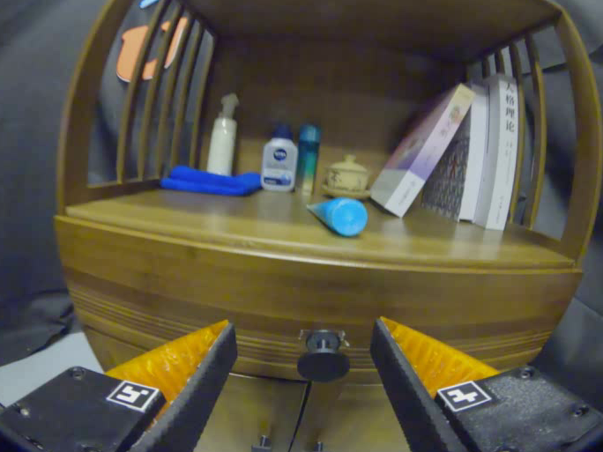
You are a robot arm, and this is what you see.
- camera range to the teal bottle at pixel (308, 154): 50.6 cm.
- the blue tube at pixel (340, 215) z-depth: 22.4 cm.
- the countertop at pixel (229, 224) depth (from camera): 23.7 cm.
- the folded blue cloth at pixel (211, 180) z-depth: 40.6 cm.
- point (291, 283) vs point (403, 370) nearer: Point (403, 370).
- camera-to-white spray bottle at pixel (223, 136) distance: 49.1 cm.
